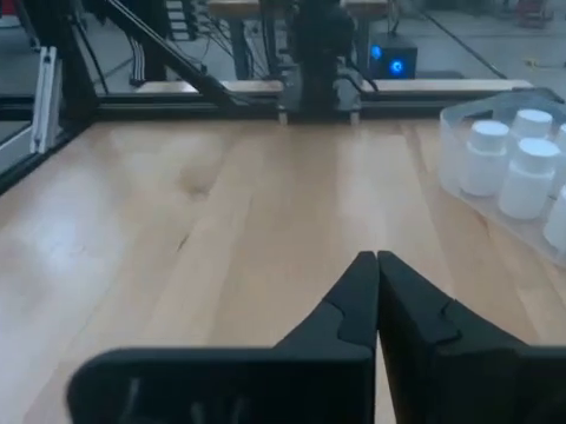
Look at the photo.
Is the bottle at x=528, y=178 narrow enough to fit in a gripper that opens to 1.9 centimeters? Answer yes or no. no
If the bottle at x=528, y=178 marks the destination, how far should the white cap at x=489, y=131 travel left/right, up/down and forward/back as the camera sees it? right: 2.5 centimeters, down: 4.9 centimeters and back: 2.6 centimeters
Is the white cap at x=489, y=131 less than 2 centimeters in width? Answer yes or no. no
